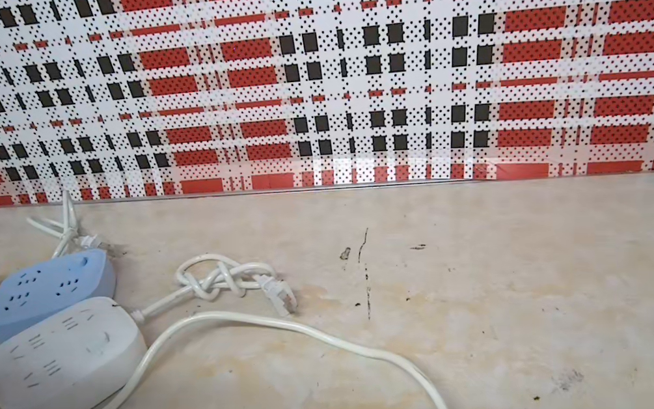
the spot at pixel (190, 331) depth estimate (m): 0.385
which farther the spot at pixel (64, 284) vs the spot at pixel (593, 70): spot at pixel (593, 70)
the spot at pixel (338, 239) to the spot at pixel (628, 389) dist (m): 0.291
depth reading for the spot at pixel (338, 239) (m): 0.480
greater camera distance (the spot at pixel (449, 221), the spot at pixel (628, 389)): spot at pixel (449, 221)
